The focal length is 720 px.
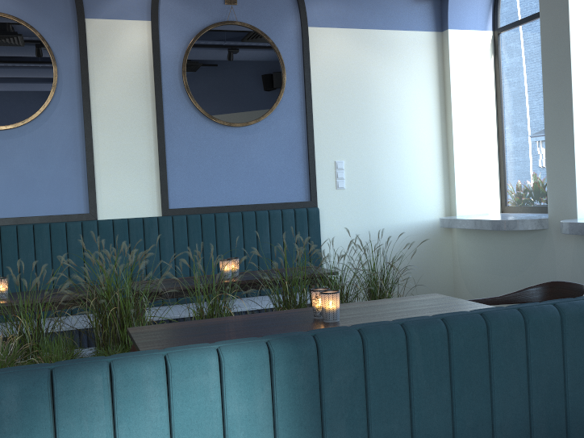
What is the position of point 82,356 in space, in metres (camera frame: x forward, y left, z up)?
(3.75, 1.07, -0.71)

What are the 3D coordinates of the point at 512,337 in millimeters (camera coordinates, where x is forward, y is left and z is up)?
(1734, -543, -292)

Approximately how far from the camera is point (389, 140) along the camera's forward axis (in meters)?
6.30

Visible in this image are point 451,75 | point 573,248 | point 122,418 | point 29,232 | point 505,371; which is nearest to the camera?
point 122,418

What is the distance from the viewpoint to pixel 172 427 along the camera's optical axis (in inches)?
58.7

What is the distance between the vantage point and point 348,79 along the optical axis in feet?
20.2

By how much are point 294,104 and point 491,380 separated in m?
4.53

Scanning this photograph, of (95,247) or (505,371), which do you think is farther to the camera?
(95,247)

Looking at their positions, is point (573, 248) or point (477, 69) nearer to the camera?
point (573, 248)

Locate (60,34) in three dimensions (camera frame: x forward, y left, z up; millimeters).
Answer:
(5454, 1730, 1383)

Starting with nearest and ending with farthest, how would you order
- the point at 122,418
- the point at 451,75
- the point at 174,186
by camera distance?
the point at 122,418, the point at 174,186, the point at 451,75

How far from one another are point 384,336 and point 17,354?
2.30m

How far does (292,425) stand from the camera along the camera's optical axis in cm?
156

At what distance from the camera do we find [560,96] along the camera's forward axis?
4.95 metres

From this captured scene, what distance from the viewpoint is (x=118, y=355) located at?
59.9 inches

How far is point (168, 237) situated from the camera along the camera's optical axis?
5.64m

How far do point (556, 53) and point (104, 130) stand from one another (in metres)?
3.39

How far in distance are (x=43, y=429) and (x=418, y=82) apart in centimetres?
547

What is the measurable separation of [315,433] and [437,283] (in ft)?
16.6

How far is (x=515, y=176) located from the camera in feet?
20.8

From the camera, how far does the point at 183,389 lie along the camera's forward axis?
1490 millimetres

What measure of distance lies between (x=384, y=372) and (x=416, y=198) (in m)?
4.88
